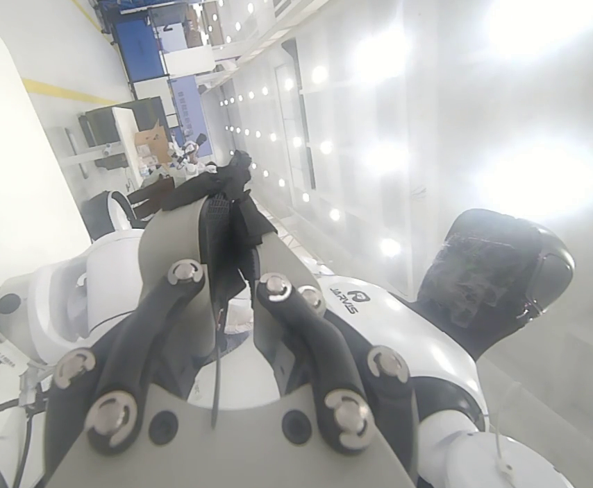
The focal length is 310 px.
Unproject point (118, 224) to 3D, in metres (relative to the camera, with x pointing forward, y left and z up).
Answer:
(2.438, 1.553, 0.174)

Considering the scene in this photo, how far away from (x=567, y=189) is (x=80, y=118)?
5228mm

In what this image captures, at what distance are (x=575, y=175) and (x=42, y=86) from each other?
5.22m

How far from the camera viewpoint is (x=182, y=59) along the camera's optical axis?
599.0 cm

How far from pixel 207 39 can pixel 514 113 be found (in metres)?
5.88

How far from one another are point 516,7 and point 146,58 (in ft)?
19.39

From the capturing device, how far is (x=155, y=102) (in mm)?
3112

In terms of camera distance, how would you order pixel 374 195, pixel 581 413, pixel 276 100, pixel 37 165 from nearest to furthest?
pixel 37 165
pixel 581 413
pixel 374 195
pixel 276 100

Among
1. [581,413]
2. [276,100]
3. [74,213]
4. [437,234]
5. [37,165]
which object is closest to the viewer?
[37,165]

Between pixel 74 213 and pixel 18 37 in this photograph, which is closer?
pixel 74 213

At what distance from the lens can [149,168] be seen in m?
2.52

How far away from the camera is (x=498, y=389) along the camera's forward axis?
15.876 ft

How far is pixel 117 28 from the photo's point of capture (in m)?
5.03

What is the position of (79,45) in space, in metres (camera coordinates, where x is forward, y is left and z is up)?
(3.363, 2.877, 2.652)

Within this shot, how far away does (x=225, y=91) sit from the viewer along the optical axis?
682.3 centimetres

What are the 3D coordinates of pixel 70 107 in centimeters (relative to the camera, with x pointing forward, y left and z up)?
(267.5, 233.6, 141.9)

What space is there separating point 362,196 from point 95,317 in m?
6.29

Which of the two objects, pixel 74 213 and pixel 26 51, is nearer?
pixel 74 213

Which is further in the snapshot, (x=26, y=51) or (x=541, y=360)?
(x=541, y=360)

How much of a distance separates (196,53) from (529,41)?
5.67 metres

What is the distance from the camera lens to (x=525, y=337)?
458.5 cm

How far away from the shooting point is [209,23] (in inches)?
244.52

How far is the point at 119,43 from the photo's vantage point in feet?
16.93
